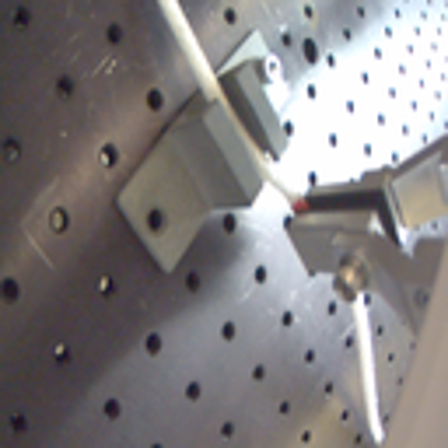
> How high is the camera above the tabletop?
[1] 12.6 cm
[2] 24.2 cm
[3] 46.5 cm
[1]
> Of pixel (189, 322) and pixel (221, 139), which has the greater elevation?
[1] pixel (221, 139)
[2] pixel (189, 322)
[1]
